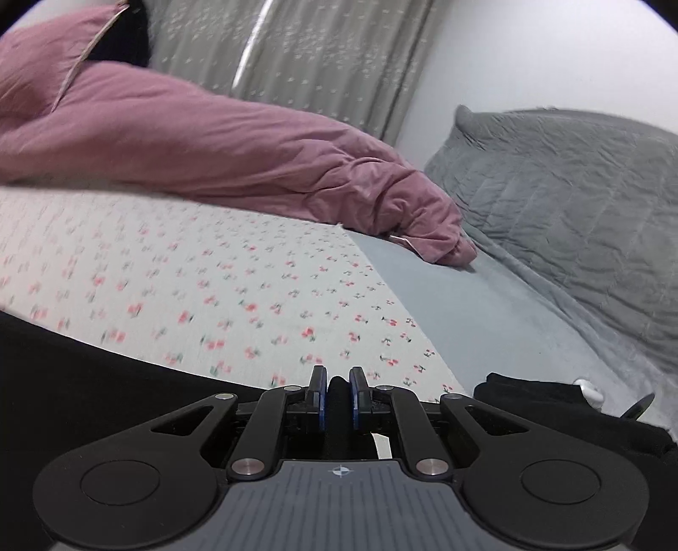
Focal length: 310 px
> When you look at this photo, can you tell me which of the two, the spot at pixel column 425, row 357 or the spot at pixel column 579, row 307, is positioned farther away from the camera that took it?
Measured from the camera, the farther of the spot at pixel column 425, row 357 and the spot at pixel column 579, row 307 is the spot at pixel column 579, row 307.
> From where this photo was taken, how far away is the spot at pixel column 488, row 46? In millimetres, please.
The spot at pixel column 488, row 46 lies at roughly 1201mm from the camera.
> I want to know how far the spot at pixel column 193, row 180 is from the camera. In millimetres, please.
Seen from the camera, the spot at pixel column 193, row 180 lies at a depth of 511mm.
> Tell me the distance from the viewpoint to the spot at pixel column 131, row 280. In millimetres, please.
The distance between the lens and the spot at pixel column 131, row 280 is 247mm.
> Which is more close to camera, the spot at pixel column 125, row 476 or the spot at pixel column 560, row 422?
Between the spot at pixel column 125, row 476 and the spot at pixel column 560, row 422, the one more in the foreground is the spot at pixel column 125, row 476.
